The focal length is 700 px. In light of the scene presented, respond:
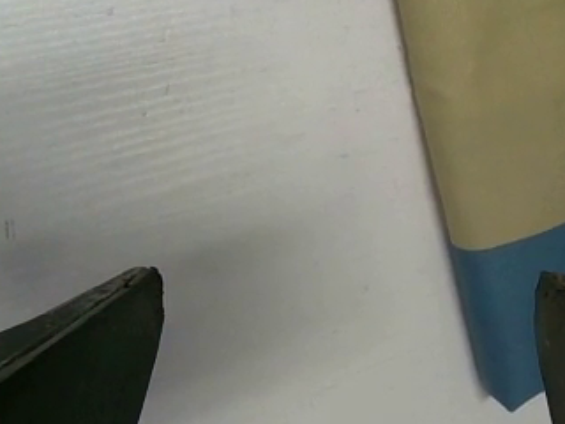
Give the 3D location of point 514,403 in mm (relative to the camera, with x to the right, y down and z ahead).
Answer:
(117, 97, 337)

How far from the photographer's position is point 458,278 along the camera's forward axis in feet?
1.050

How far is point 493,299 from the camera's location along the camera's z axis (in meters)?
0.315

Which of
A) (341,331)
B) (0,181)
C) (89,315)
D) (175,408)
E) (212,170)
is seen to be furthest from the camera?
(341,331)

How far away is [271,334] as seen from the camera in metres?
0.290

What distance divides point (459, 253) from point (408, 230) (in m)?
0.028

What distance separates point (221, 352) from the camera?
0.283 metres

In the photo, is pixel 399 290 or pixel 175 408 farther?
pixel 399 290

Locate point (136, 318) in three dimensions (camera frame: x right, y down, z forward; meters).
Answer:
(-0.028, 0.021, 0.140)

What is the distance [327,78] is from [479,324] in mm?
143

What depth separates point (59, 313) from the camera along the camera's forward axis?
0.120 metres

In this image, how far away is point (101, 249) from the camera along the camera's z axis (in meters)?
0.250

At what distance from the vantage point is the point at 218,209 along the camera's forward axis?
26.1 centimetres

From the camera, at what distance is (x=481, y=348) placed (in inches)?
13.08

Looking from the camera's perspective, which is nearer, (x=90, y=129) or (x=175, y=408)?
(x=90, y=129)

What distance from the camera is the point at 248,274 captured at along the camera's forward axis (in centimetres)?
27.6

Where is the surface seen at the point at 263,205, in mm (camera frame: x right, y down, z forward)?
(-6, -2, 268)

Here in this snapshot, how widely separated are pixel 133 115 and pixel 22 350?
0.147m

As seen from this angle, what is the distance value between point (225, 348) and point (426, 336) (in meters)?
0.101

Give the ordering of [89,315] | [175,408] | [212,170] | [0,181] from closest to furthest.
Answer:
[89,315] → [0,181] → [212,170] → [175,408]

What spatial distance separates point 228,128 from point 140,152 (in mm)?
32

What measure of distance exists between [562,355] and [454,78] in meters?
0.178

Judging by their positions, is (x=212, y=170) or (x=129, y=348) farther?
(x=212, y=170)
